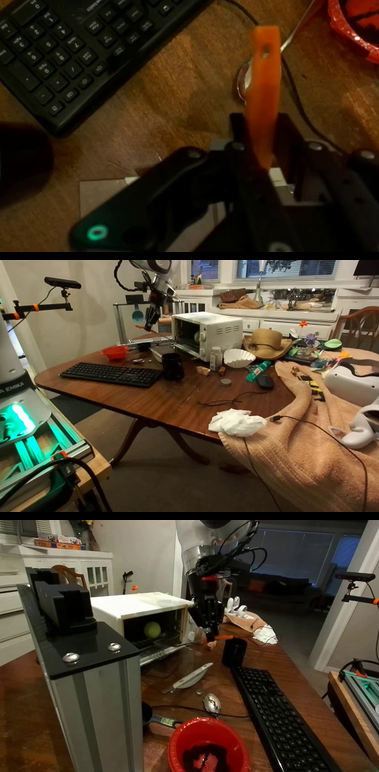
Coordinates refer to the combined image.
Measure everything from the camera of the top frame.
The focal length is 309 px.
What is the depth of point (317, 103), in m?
0.350
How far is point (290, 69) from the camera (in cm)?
35.1
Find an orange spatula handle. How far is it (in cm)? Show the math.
Position in the image: (265, 74)
Edge pixels: (245, 96), (279, 99)
Size in the image = √((279 - 245)² + (99 - 96)²) = 34 px
Real size ≈ 1.6 cm
Depth = focal length × real size / size in the image = 309 × 1.6 / 34 = 14.5 cm
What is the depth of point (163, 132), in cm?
33.1
